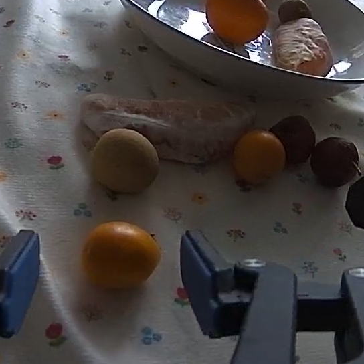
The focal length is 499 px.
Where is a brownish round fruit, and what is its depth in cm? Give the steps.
Location: (125, 160)
Edges: (90, 161), (159, 161)
Apparent size = 159 − 90 = 69 px
True size ≈ 2.8 cm
Distance from the camera = focal length × true size / apparent size = 499 × 2.8 / 69 = 20.2 cm
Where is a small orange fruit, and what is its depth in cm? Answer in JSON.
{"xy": [121, 256], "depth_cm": 16.4}
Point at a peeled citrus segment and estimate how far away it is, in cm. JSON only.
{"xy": [169, 128], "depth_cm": 22.1}
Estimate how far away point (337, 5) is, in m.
0.36
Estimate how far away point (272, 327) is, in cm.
7.4
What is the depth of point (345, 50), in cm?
33.1
